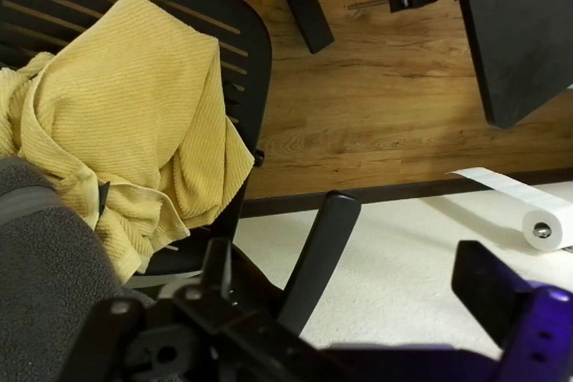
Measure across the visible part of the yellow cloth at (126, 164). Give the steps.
Actual size ~ 34.5 cm
Opposite edges: (64, 48), (168, 243)
Size in pixels = sqrt((168 - 64)**2 + (243 - 48)**2) = 221 px
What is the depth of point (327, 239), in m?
0.531
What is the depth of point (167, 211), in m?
0.680
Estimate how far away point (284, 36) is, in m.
1.180
